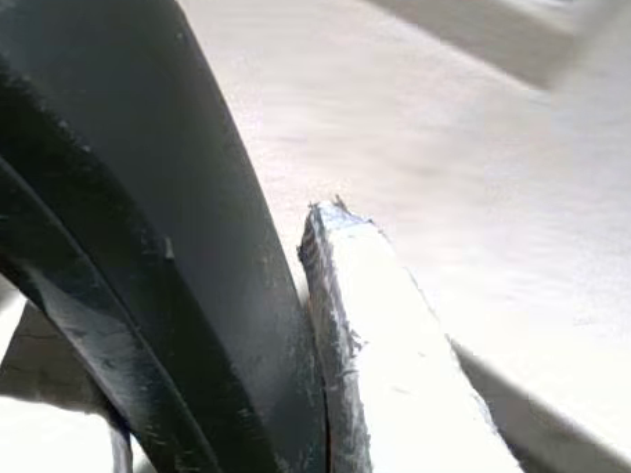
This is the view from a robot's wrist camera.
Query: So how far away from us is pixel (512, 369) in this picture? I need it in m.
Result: roughly 0.435 m
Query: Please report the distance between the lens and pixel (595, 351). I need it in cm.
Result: roughly 44.9 cm
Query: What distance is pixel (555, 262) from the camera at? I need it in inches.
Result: roughly 18.9 in
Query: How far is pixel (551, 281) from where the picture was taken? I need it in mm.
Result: roughly 471 mm
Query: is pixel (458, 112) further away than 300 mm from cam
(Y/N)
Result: Y
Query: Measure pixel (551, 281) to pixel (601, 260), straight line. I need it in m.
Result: roughly 0.030 m
